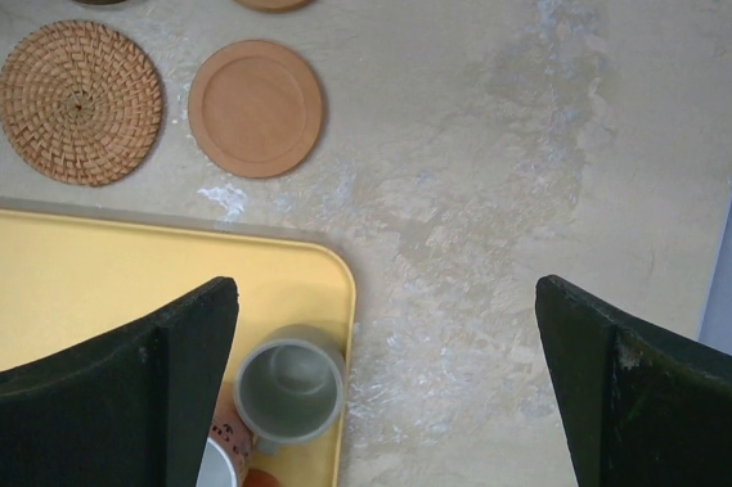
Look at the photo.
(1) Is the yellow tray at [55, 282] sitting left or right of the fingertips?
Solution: I'd say left.
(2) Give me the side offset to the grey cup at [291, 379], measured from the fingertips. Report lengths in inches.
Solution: Around 2.6 inches left.
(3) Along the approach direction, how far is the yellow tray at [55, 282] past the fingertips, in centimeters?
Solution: It's 10.8 centimeters.
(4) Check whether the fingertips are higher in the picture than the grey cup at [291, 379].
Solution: Yep.
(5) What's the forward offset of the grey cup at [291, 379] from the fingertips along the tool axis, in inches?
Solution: Roughly 2.3 inches.
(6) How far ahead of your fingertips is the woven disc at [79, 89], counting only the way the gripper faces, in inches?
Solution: The woven disc at [79, 89]: 7.9 inches.
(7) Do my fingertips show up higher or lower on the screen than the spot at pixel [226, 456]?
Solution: In the photo, the fingertips appear higher than the spot at pixel [226, 456].
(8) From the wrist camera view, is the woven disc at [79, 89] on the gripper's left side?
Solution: yep
